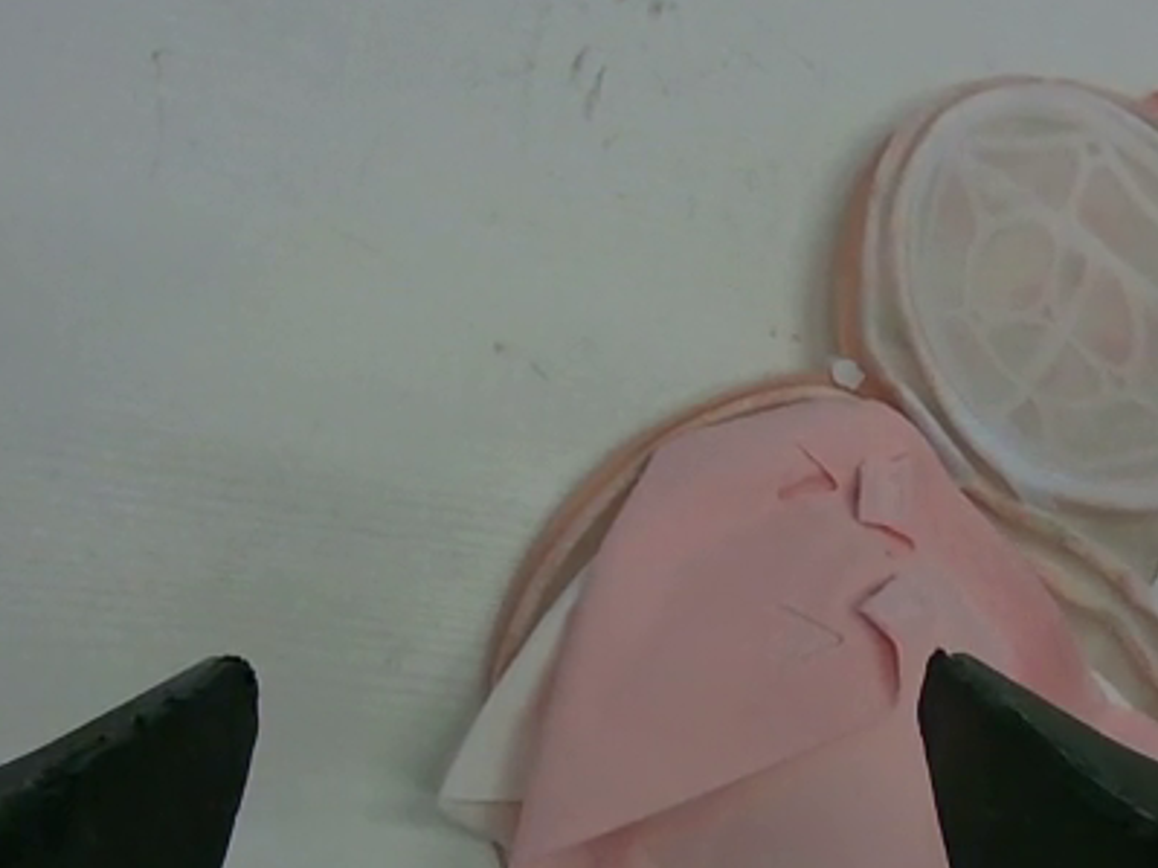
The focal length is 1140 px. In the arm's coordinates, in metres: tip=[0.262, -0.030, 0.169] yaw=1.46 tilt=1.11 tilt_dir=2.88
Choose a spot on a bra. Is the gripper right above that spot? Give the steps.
Bra: at (590, 706)
Spot straight below the gripper: (451, 717)
Gap right in the picture ~ 0.028 m
Gap up in the picture ~ 0.002 m
Picture right, in the arm's axes = (cos(yaw), sin(yaw)) = (cos(1.46), sin(1.46)) = (0.111, 0.994)
Picture up, in the arm's axes = (-sin(yaw), cos(yaw)) = (-0.994, 0.111)
Move = gap right * picture right + gap up * picture up = 0.028 * (0.111, 0.994) + 0.002 * (-0.994, 0.111) = (0.001, 0.028) m
New position = tip + move = (0.262, -0.030) + (0.001, 0.028) = (0.263, -0.002) m
Distance to move = sqrt(0.001**2 + 0.028**2) = 0.028 m
Lined up (within 0.02 m)? 0.028 >= 0.02, so no
